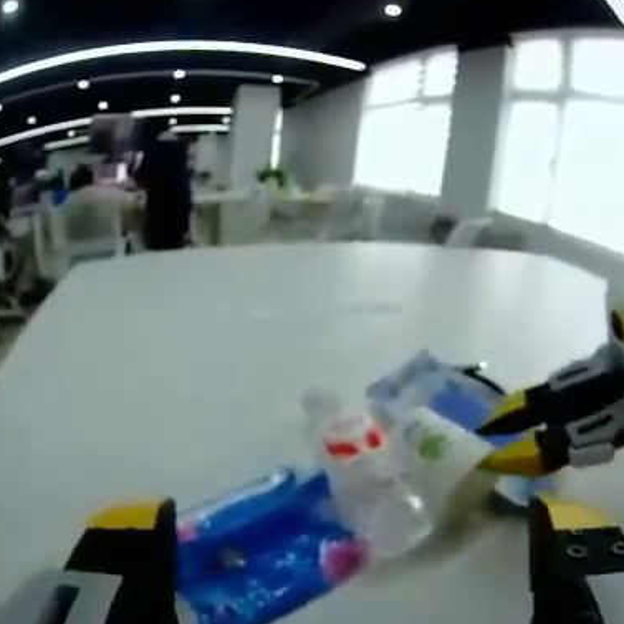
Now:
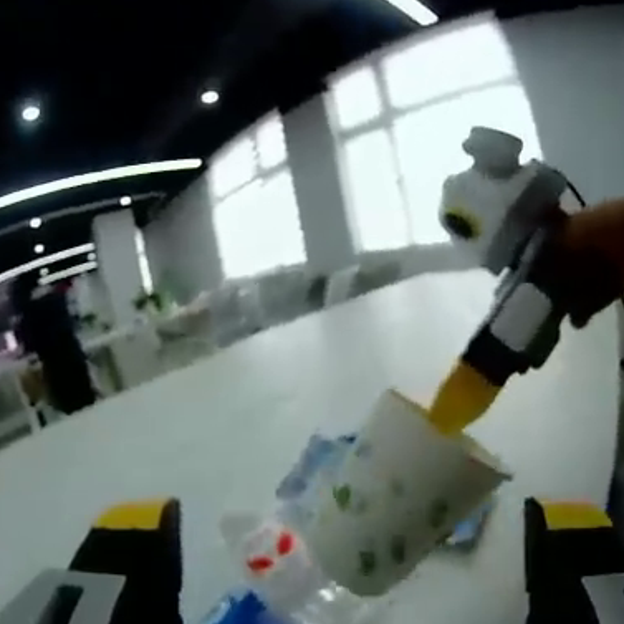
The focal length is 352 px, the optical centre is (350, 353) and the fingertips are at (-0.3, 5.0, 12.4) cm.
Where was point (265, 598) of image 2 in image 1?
[334, 483]
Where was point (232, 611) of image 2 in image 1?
[285, 489]
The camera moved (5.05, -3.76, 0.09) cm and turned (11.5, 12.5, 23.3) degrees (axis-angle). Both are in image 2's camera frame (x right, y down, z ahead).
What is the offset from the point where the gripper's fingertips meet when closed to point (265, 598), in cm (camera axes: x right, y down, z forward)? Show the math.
In image 1: (334, 483)
Lens distortion: too large to triangulate
Depth by eye ≈ 20.8 cm
Right of the camera ≈ -6.2 cm
Down from the camera ≈ 18.1 cm
Offset = (right, down, depth) - fingertips = (-6.2, 18.1, 20.8) - (-0.3, 5.0, 12.4) = (-5.9, 13.1, 8.4) cm
Between the fingers? no
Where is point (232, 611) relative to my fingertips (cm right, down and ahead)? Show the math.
In image 1: (285, 489)
Lens distortion: too large to triangulate
Depth by eye ≈ 19.8 cm
Right of the camera ≈ -8.7 cm
Down from the camera ≈ 19.2 cm
Offset = (right, down, depth) - fingertips = (-8.7, 19.2, 19.8) - (-0.3, 5.0, 12.4) = (-8.4, 14.2, 7.4) cm
Between the fingers? no
